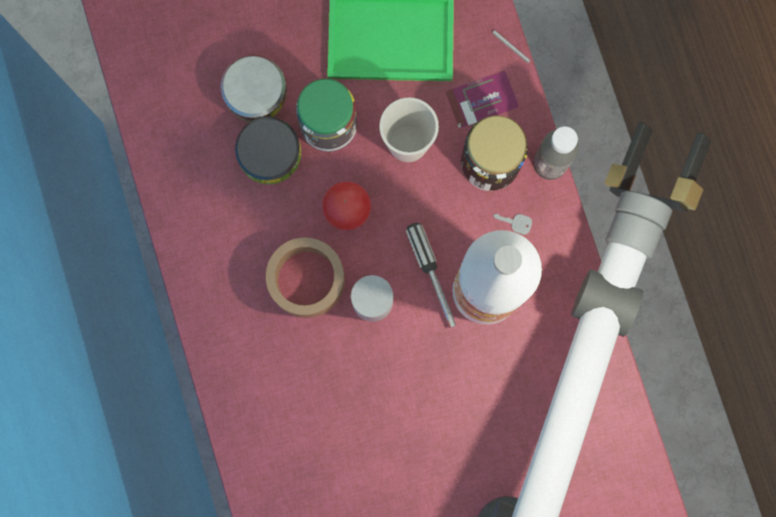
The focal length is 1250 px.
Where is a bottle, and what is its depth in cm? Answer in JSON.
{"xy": [556, 153], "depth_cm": 154.3}
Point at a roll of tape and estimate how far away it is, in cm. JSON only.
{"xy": [294, 250], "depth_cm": 161.2}
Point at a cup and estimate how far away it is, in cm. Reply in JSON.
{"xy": [408, 128], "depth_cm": 166.6}
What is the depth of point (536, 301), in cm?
163.9
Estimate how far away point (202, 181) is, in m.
1.66
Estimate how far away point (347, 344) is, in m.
1.63
